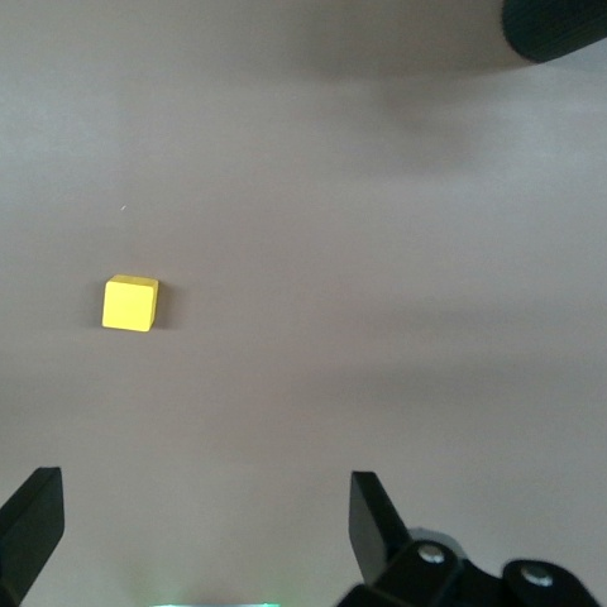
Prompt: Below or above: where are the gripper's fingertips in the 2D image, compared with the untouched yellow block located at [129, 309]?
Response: below

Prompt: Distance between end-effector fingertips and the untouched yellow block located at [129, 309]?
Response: 14.8 in

